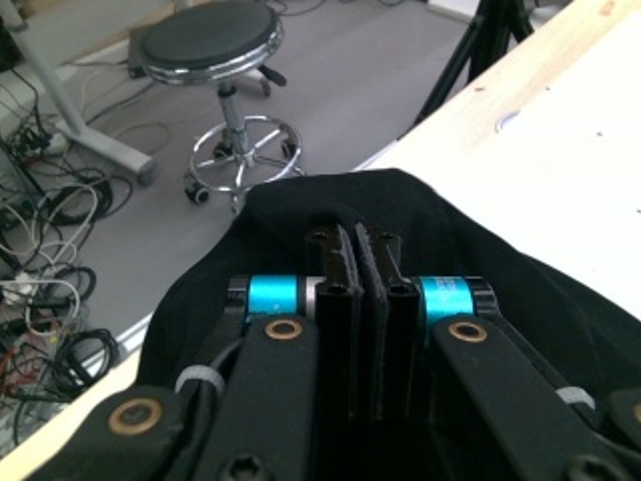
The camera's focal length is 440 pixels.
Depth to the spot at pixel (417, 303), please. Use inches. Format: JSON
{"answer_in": 3.2}
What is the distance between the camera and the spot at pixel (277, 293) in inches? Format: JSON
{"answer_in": 3.4}
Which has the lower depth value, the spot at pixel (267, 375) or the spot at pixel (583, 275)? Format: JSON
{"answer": "spot at pixel (267, 375)"}
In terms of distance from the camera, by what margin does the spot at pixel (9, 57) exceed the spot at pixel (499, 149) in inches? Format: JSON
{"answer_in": 62.4}
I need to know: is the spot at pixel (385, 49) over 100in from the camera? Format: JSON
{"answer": false}
